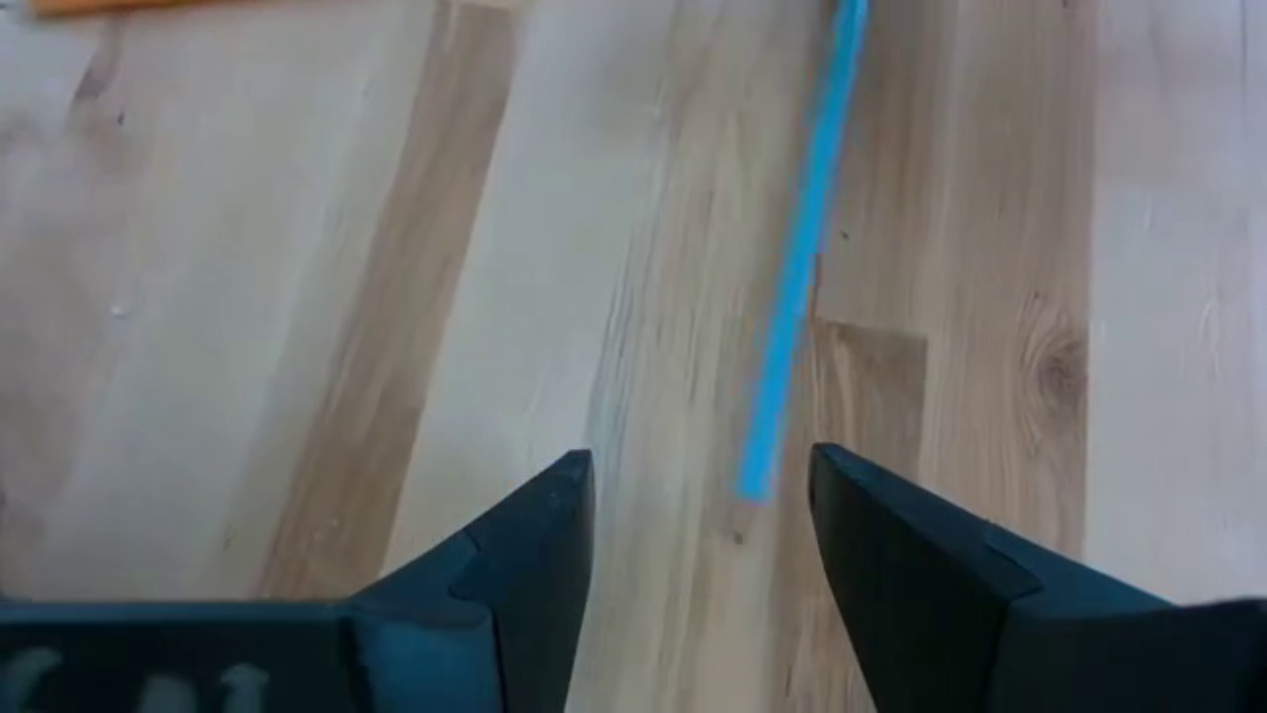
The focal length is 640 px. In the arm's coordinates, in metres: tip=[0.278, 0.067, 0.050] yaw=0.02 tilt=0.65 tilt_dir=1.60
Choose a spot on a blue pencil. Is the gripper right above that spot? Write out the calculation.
Blue pencil: pixel (759, 466)
Going straight down, the gripper lands at: (682, 505)
Gap right in the picture ≈ 0.020 m
Gap up in the picture ≈ 0.010 m
Picture right, in the arm's axes = (cos(yaw), sin(yaw)) = (cos(0.02), sin(0.02)) = (1.000, 0.020)
Picture up, in the arm's axes = (-sin(yaw), cos(yaw)) = (-0.020, 1.000)
Move = gap right × picture right + gap up × picture up = 0.020 × (1.000, 0.020) + 0.010 × (-0.020, 1.000) = (0.020, 0.010) m
Goal = tip + move = (0.278, 0.067) + (0.020, 0.010) = (0.298, 0.077) m
Distance to move = √(0.020² + 0.010²) = 0.022 m
Lined up (within 0.02 m)? 0.022 ≥ 0.02, so no
